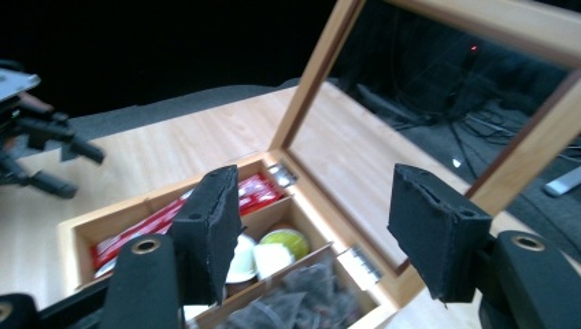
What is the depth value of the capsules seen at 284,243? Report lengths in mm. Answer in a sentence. The depth is 304 mm.
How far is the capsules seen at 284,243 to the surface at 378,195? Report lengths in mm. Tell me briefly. ~106 mm
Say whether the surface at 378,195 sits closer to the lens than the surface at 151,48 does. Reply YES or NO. YES
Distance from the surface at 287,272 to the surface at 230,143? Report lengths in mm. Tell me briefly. Somewhere around 285 mm.
